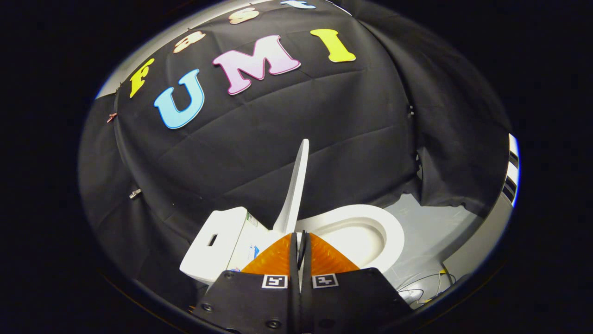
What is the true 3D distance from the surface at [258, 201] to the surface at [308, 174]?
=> Approx. 30.8 centimetres.
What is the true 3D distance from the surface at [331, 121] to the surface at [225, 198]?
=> Approx. 70.0 centimetres.
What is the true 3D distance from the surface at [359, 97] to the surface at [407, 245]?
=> Approx. 91.5 centimetres.
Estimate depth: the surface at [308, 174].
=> Approx. 75.6 centimetres.
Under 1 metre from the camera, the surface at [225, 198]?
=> Yes.
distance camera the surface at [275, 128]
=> Approx. 64.3 centimetres.
